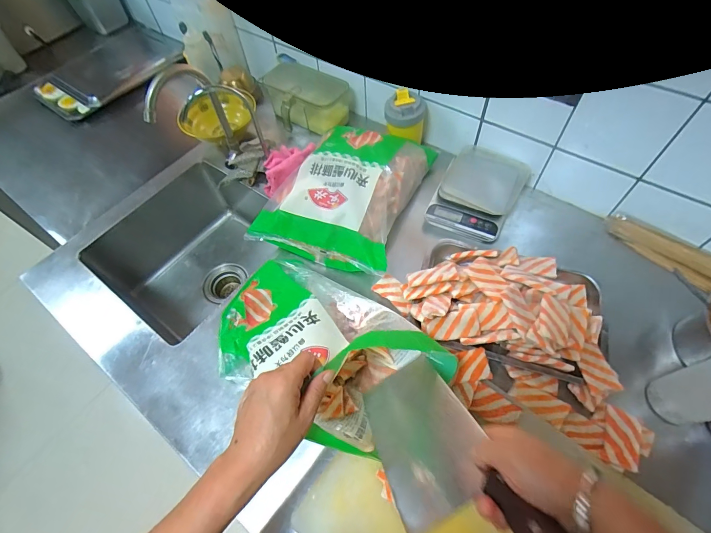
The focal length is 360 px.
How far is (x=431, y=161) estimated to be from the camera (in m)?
0.788

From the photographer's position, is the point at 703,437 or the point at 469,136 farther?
the point at 469,136

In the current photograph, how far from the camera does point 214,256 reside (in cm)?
95.6

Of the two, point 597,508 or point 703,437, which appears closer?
point 597,508

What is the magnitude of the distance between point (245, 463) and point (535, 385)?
43.6 centimetres

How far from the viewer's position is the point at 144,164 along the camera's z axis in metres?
1.049

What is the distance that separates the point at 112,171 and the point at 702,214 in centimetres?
131.9

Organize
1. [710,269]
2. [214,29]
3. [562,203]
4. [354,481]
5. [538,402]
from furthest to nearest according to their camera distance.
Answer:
[214,29], [562,203], [710,269], [538,402], [354,481]

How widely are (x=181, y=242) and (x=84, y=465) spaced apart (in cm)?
98.5

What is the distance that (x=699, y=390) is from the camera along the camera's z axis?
1.576 ft

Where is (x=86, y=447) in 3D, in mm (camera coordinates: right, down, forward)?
(-968, 651, 1294)

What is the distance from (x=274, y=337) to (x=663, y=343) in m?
0.666

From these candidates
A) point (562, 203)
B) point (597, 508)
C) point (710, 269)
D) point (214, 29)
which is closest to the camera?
point (597, 508)

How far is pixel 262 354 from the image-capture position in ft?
1.575

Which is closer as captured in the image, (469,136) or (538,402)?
(538,402)

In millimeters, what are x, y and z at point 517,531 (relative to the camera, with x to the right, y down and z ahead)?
(116, 190, 257)

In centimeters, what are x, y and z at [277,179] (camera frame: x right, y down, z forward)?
(-16.2, -18.0, 74.5)

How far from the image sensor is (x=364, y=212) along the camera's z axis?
0.668 meters

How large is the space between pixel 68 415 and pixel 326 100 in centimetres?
140.0

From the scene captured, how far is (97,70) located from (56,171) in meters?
0.556

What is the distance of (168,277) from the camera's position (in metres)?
0.916

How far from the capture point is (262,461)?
1.035 feet

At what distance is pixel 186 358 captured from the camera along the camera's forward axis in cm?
62.1
